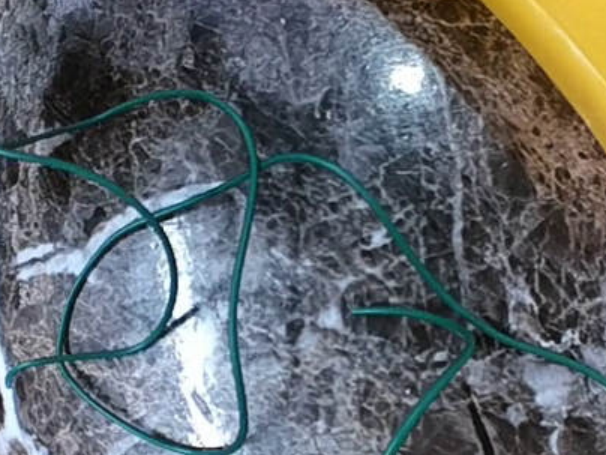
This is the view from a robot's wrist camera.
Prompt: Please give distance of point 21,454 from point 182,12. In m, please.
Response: That's roughly 0.136 m.

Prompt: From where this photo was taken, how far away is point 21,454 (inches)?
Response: 4.9 in.

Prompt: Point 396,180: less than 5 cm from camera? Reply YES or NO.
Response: NO

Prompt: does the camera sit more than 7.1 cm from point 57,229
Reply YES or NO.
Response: YES

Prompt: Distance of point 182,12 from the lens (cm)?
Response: 14.1 cm, roughly.

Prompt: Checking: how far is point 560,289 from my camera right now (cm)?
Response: Maybe 10.3 cm.

